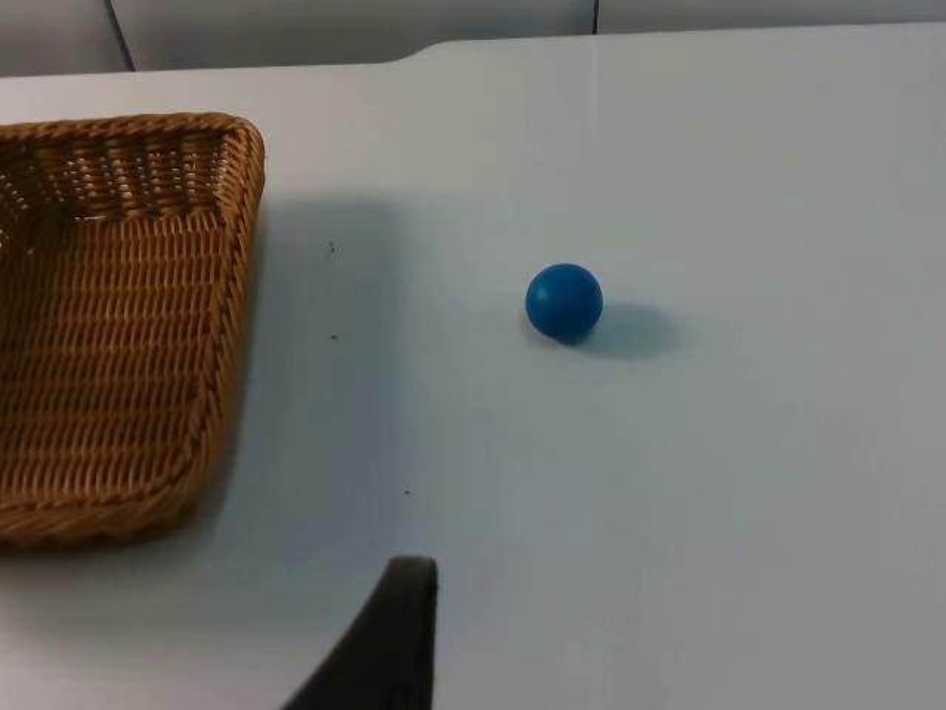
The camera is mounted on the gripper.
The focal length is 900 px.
Tell me how wide the blue ball at x=565, y=301 is. [cm]
Around 4.5 cm across.

what is distance of the blue ball at x=565, y=301 to the camera
[cm]
It's roughly 50.7 cm from the lens.

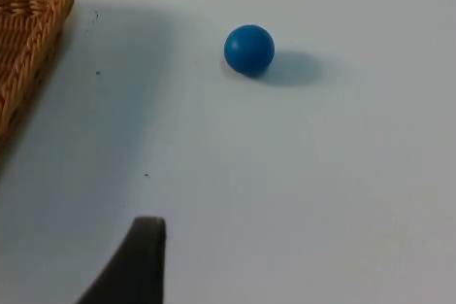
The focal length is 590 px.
Tell me how wide the small blue ball at x=249, y=49 is. [cm]
Around 4.4 cm across.

what is distance of the small blue ball at x=249, y=49 to the camera
[cm]
It's roughly 50.7 cm from the lens.

